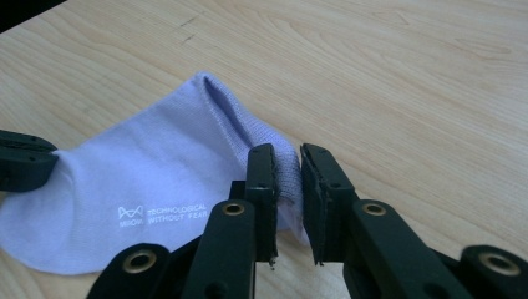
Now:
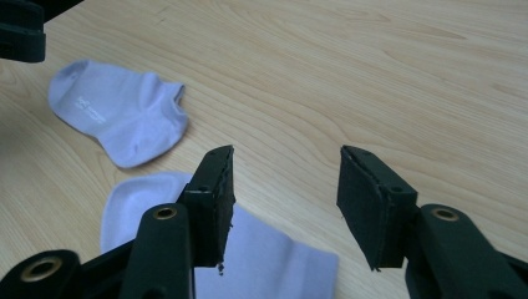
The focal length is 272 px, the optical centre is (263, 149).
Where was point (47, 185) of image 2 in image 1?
out of view
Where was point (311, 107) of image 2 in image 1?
[493, 231]
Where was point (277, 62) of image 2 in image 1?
[395, 129]
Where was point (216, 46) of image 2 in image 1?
[283, 90]
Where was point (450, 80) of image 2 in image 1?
out of view
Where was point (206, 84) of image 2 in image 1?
hidden
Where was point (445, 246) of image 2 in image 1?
on the gripper
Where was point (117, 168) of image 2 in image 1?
out of view
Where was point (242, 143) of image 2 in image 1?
out of view
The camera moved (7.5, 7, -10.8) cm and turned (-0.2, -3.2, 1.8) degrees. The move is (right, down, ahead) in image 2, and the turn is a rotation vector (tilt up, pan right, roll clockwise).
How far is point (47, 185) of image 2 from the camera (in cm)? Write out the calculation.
In image 1: out of view, so can't triangulate
Depth ≈ 22.0 cm
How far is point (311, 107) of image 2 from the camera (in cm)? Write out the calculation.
In image 1: (493, 231)
Lens distortion: small
With the camera's turn undone = (493, 231) rotated by (0.2, 3.2, -1.8) degrees = (523, 226)
Parallax in x = 523 - 311 = 212 px
Pixels from centre = 523 - 263 = 260 px
Depth = (focal length × move right - pixels from centre × move ahead) / parallax = (272 × 7.5 - 260 × (-10.8)) / 212 = (2040 - (-2808)) / 212 = 4848 / 212 = 22.9 cm
